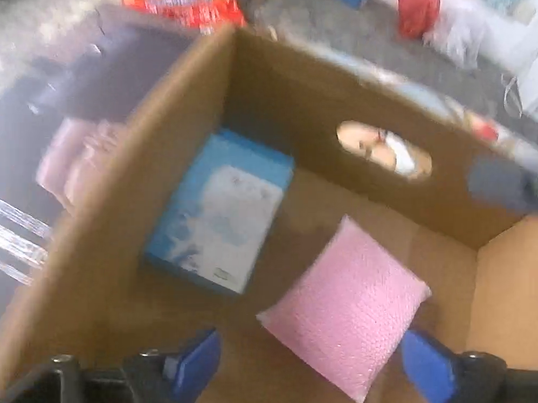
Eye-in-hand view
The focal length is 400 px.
> Ignore everything else; how wide is the soft pink bubble-wrap pouch at pixel (344,303)? Round it. Write numbers in words.
eight centimetres
> Along the viewing direction, how far away is the brown cardboard box at pixel (517,297)? Round it. Write numbers in words.
twenty-eight centimetres
